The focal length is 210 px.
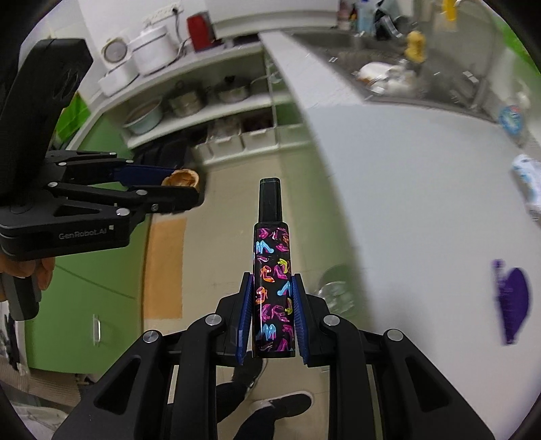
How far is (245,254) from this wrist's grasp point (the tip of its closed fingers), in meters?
0.89

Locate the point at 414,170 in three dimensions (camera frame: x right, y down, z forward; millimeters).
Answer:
(132, -55, 157)

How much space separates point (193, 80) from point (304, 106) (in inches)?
44.75

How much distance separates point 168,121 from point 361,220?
4.132ft

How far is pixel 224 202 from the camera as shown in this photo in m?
1.16

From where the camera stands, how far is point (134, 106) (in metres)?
0.96

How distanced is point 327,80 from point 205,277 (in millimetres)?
954

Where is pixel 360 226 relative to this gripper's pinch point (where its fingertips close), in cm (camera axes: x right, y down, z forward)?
(6.0, -3.8, 0.8)

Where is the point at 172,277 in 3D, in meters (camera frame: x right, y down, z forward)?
(-0.536, 0.253, 0.991)

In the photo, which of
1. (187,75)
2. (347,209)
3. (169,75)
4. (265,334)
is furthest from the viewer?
(187,75)

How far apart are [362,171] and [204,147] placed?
1189mm

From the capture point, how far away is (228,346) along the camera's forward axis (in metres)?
0.07

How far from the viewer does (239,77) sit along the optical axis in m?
0.94

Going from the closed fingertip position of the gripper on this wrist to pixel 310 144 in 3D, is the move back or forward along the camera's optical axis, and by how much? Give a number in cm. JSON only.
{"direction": "forward", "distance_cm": 8.9}

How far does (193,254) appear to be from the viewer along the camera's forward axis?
3.406 feet

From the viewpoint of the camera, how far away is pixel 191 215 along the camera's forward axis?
3.793 ft

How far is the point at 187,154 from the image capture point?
1.00m

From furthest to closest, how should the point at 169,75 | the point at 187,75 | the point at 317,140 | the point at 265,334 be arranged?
the point at 187,75
the point at 169,75
the point at 317,140
the point at 265,334

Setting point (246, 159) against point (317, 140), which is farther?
point (246, 159)

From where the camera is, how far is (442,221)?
130 mm

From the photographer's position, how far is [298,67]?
287 mm

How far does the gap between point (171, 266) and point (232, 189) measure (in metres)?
0.56

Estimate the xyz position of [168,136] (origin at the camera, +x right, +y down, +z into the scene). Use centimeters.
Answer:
(-61.6, -54.1, 102.0)

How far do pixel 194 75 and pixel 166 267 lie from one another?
1109 millimetres

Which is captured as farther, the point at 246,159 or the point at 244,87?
the point at 246,159

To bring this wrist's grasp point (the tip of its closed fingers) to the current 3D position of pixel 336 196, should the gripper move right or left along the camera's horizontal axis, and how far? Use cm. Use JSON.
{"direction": "right", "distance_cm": 4.8}

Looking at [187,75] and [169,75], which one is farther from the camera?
[187,75]
